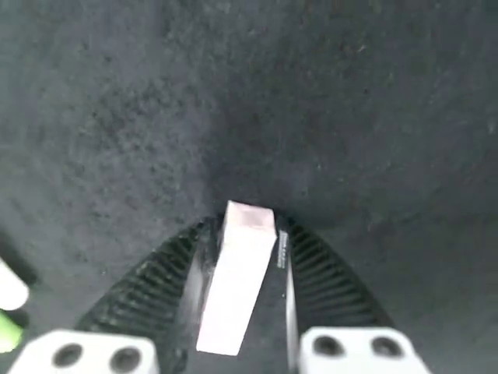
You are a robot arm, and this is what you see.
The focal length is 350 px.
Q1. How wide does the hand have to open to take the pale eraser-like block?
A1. 1.7 centimetres or so.

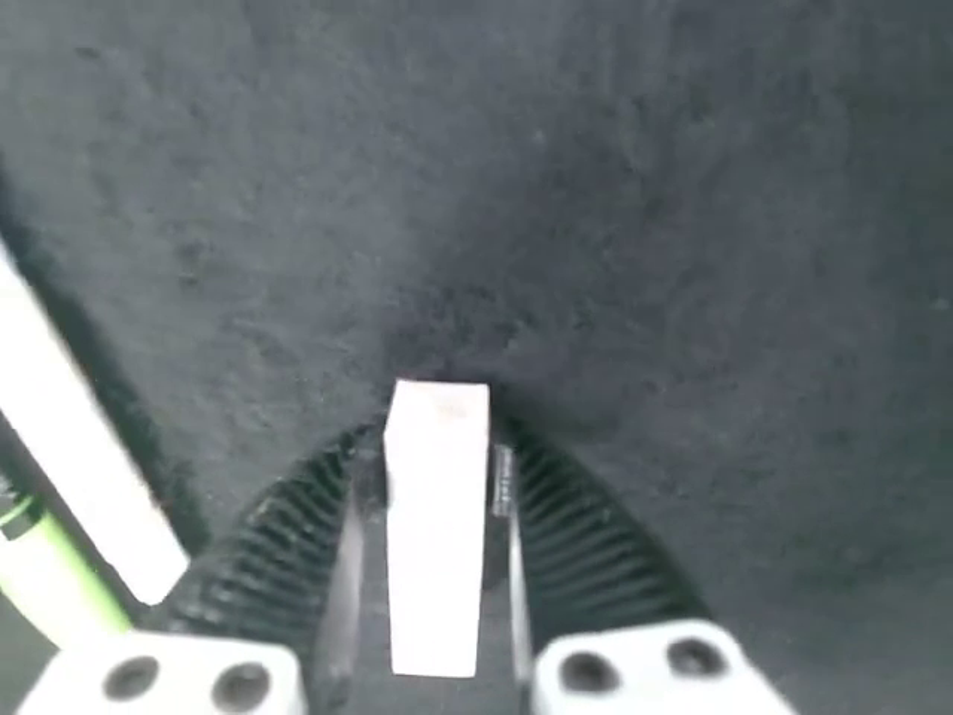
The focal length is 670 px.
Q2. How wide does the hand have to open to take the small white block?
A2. 1.8 centimetres or so.

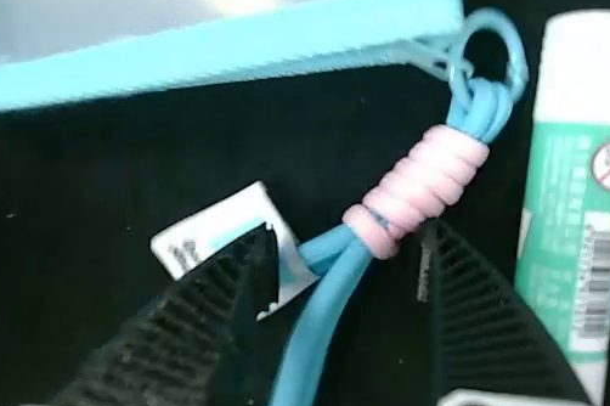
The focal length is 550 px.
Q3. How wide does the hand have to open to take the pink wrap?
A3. 1.6 centimetres or so.

